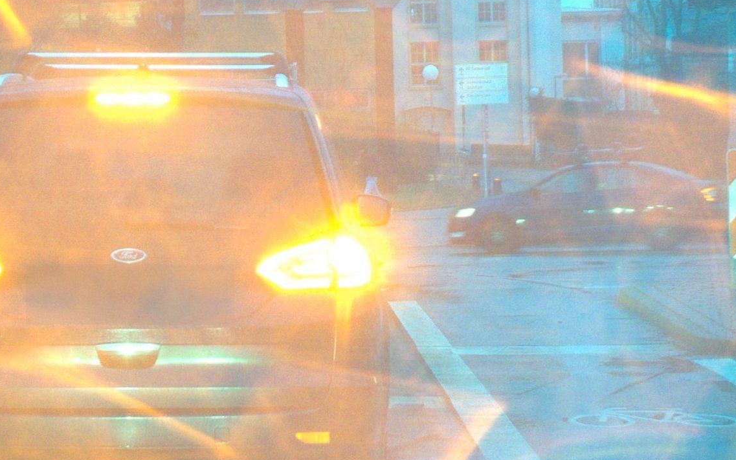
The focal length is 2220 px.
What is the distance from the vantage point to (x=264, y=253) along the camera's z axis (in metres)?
7.55

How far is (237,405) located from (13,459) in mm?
778

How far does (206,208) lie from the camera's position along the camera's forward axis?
757cm

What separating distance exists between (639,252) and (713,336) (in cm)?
76

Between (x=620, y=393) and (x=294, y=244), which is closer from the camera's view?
(x=294, y=244)

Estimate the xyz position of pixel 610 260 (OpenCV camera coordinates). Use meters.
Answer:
(1.69, 0.21, 15.50)

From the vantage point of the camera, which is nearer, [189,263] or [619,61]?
[189,263]

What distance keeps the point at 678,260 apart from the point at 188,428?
8304 mm

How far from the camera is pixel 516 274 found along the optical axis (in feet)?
50.8

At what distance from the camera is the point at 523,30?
15479mm

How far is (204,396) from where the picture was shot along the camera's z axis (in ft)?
24.9

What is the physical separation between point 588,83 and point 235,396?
8.27 metres

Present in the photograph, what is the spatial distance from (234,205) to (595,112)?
26.8ft

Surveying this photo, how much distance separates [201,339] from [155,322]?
0.17m

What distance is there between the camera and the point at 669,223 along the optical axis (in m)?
15.4

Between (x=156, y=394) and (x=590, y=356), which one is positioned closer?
(x=156, y=394)

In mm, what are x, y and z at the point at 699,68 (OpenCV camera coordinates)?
(2291, -1111, 15363)

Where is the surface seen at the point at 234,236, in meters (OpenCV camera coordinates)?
(-0.46, 0.02, 7.59)

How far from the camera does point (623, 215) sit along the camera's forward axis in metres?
15.5

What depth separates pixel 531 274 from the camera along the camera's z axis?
609 inches

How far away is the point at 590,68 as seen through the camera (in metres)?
15.4
